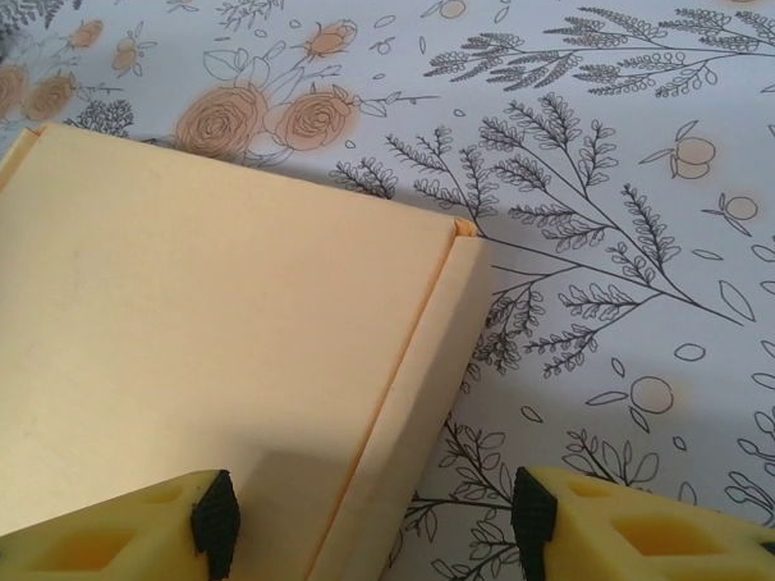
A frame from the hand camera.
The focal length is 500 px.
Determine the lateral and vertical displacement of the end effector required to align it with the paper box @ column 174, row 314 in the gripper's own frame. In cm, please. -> Go 4.6 centimeters left and 2.0 centimeters up.
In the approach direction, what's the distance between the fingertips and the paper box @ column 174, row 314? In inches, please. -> I'd say 1.4 inches.
